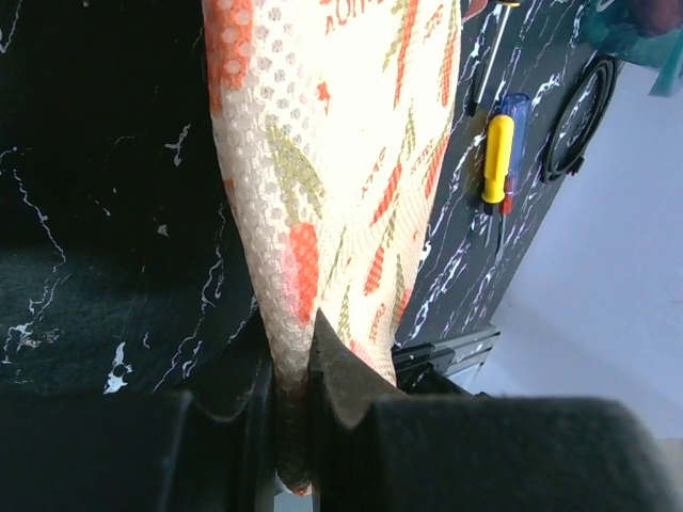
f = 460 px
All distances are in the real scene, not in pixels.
Distance (pixel x=19, y=355, pixel x=381, y=411) - 169 mm
pixel x=19, y=355 camera range - 153 mm
distance camera to pixel x=381, y=411 - 34 mm
